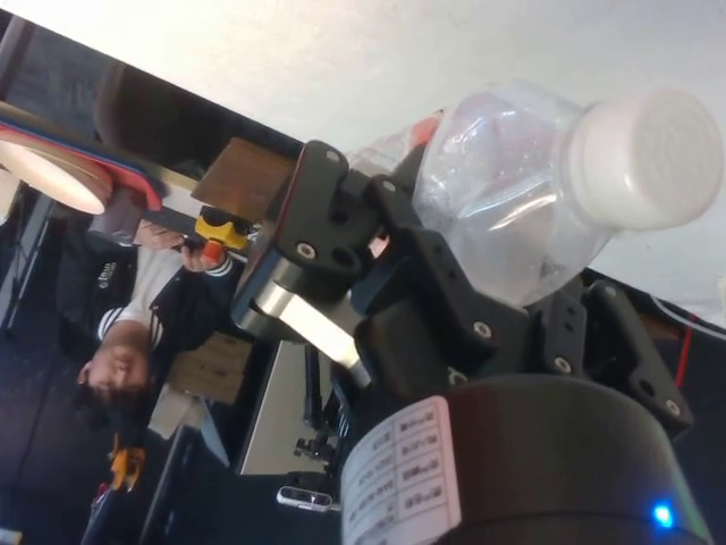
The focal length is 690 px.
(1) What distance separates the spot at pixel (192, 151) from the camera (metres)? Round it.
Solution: 1.7
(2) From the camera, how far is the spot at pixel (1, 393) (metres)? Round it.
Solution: 4.0
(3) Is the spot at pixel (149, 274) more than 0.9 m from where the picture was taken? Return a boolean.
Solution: True
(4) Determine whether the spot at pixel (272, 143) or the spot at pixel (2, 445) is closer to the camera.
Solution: spot at pixel (272, 143)
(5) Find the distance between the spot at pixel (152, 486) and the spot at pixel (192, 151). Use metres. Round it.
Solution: 2.9
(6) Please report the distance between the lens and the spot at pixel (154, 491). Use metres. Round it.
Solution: 4.0
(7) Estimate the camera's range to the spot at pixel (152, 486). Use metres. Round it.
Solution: 4.0
